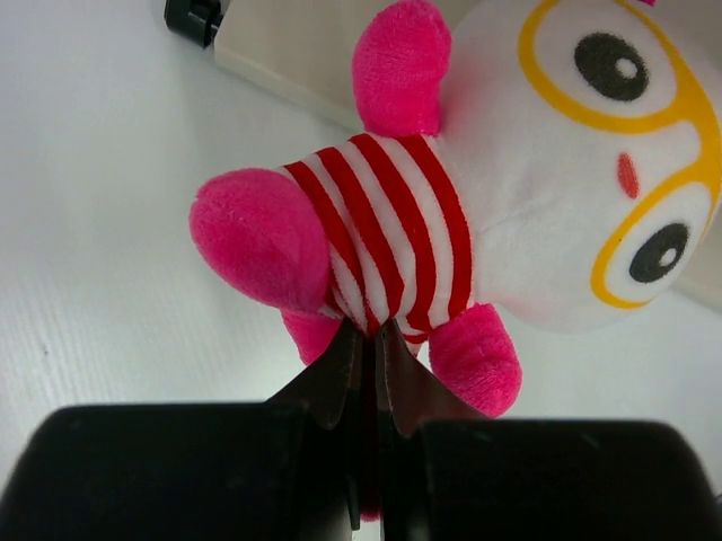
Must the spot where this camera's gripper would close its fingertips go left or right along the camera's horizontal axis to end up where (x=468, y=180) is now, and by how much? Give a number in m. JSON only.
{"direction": "right", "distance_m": 0.028}

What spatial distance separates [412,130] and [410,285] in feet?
0.149

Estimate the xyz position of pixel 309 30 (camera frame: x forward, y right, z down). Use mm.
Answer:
(236, -31, -130)

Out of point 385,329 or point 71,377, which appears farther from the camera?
point 71,377

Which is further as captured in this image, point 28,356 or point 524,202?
point 28,356

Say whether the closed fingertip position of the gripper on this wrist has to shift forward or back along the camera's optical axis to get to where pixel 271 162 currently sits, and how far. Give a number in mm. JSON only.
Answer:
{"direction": "forward", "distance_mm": 110}

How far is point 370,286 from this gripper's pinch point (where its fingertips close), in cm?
3.0

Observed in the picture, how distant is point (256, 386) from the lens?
0.877 feet

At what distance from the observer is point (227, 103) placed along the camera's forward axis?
0.822 feet

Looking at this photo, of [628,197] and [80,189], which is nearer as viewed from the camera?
[628,197]

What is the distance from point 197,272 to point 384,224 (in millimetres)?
167

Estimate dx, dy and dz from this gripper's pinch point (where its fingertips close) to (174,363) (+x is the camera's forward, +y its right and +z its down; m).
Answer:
(0.105, -0.113, 0.034)

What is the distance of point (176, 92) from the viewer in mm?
243

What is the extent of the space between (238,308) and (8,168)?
13.8 centimetres

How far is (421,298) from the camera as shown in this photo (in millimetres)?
131

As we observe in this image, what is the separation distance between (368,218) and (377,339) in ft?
0.109

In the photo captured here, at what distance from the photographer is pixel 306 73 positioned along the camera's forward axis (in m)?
0.239

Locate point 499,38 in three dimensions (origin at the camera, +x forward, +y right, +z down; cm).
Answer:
(12.6, 3.8, -6.7)

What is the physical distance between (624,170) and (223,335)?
21.9 cm

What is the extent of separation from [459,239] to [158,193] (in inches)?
7.43

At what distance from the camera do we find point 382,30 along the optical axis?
0.119 m

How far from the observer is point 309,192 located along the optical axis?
0.123 metres

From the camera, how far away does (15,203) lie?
8.96 inches

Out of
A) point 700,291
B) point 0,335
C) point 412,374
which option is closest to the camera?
point 412,374

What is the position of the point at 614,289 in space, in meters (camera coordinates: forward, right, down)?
(0.138, 0.078, 0.006)

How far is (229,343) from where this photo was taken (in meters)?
0.261

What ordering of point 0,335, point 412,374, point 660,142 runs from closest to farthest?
point 412,374, point 660,142, point 0,335
